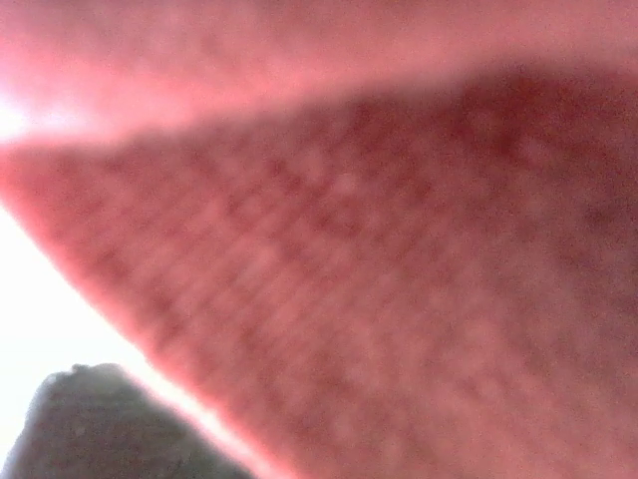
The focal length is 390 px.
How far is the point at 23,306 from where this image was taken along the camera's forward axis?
7.92 inches

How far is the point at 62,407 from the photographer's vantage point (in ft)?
0.105

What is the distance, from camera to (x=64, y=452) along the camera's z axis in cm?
3.0

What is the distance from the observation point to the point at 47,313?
19.9 centimetres
